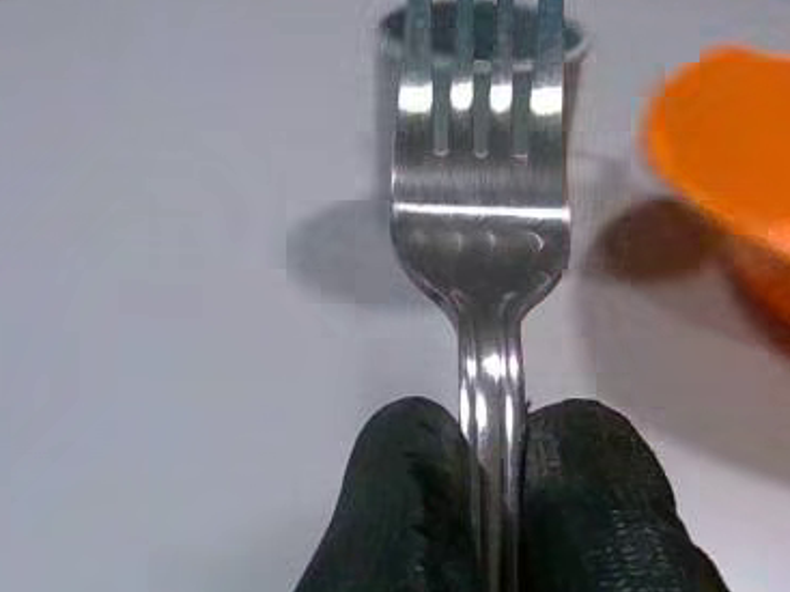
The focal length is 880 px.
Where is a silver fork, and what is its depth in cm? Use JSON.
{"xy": [478, 173], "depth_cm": 12.2}
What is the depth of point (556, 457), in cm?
8.3
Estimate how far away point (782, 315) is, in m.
0.288
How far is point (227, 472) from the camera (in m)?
0.243
